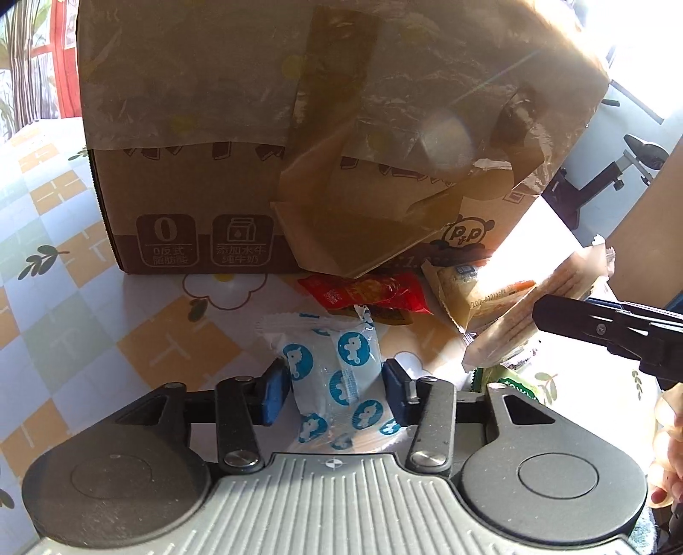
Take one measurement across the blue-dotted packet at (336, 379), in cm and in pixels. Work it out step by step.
Real size ≈ 4.0 cm
Opposite edges: (293, 390), (380, 368)
Apparent size = √((380 - 293)² + (390 - 368)²) = 90 px
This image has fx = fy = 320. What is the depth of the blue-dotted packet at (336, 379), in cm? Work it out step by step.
Distance from the camera = focal length × real size / apparent size = 320 × 4.0 / 90 = 14.2 cm
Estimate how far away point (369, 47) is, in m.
0.103
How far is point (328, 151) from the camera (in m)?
0.138
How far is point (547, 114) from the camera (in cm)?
13.9
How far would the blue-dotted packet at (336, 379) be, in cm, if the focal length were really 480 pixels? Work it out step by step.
Distance from the camera = focal length × real size / apparent size = 480 × 4.0 / 90 = 21.3 cm
